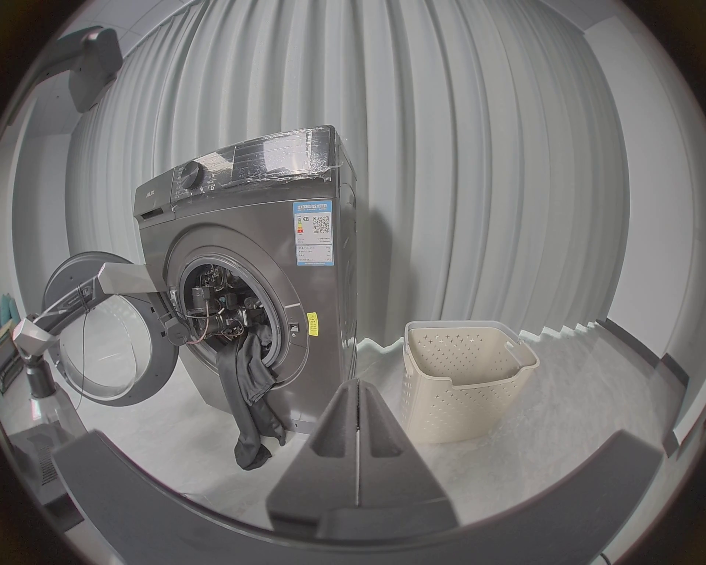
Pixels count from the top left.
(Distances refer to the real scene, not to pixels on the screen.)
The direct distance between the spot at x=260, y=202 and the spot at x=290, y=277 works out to 14.6cm.
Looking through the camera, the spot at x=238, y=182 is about 28.3cm away.
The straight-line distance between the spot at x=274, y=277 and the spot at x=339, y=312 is 14.3cm.
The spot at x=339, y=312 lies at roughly 36.5cm from the camera.
